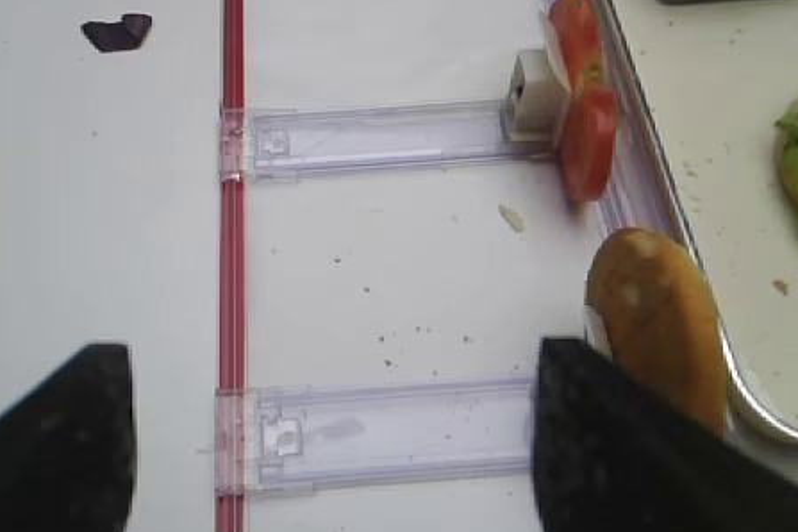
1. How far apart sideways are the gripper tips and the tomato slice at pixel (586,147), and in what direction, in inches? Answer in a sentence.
To line the gripper up with the tomato slice at pixel (586,147), it needs to move 4.1 inches right.
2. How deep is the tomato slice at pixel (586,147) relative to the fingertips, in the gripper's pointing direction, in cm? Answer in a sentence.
To be level with the tomato slice at pixel (586,147), the gripper must still advance 23.0 centimetres.
